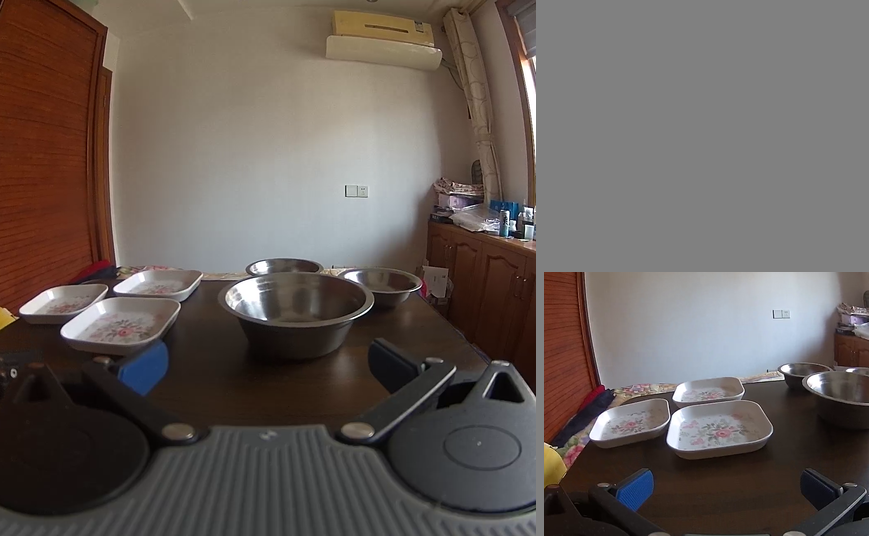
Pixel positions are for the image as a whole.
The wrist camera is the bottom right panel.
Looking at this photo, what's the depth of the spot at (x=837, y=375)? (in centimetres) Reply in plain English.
From where the picture was taken, the spot at (x=837, y=375) is about 40.0 centimetres away.
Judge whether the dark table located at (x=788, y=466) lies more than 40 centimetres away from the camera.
Nope.
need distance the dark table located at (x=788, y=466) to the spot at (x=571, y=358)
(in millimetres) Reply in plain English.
The distance of the dark table located at (x=788, y=466) from the spot at (x=571, y=358) is about 1213 millimetres.
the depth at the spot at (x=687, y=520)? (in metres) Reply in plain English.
From where the picture was taken, the spot at (x=687, y=520) is about 0.203 metres away.
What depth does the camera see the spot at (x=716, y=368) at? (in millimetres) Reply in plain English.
From where the picture was taken, the spot at (x=716, y=368) is about 2267 millimetres away.
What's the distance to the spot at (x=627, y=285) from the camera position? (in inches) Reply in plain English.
In camera coordinates, the spot at (x=627, y=285) has a depth of 77.5 inches.
